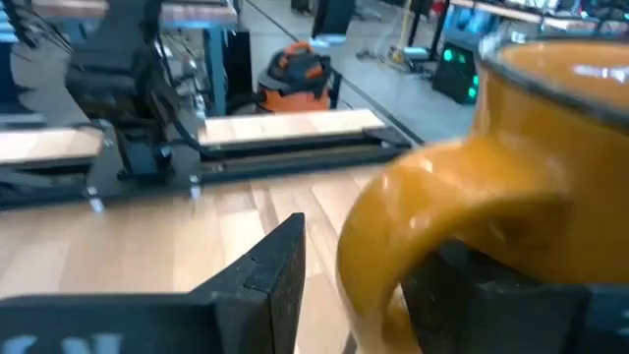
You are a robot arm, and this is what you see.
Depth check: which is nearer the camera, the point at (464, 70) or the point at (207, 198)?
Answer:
The point at (207, 198).
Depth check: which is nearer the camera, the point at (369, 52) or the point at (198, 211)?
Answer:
The point at (198, 211).
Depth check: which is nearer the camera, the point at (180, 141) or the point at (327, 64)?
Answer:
The point at (180, 141).
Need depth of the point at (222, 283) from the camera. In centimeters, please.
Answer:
6.2 cm.
